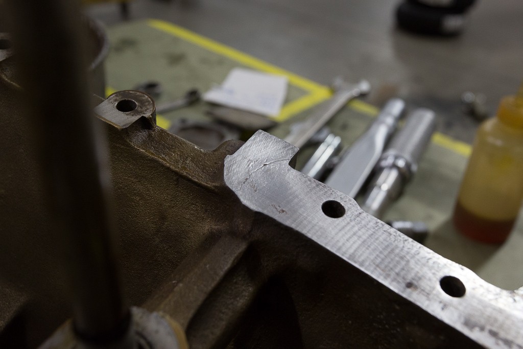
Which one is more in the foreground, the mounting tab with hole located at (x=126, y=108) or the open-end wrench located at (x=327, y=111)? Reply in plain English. Of the mounting tab with hole located at (x=126, y=108) and the open-end wrench located at (x=327, y=111), nearest the camera position is the mounting tab with hole.
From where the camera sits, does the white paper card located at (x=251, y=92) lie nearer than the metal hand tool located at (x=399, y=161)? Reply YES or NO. NO
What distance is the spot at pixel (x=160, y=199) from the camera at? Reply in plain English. The spot at pixel (x=160, y=199) has a depth from the camera of 60.2 centimeters.
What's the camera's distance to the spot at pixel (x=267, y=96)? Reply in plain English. Along the camera's viewing axis, the spot at pixel (x=267, y=96) is 109.9 centimeters out.
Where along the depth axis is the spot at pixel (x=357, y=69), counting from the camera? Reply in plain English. The spot at pixel (x=357, y=69) is at a depth of 140.8 centimeters.
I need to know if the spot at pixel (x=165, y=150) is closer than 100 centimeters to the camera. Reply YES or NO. YES
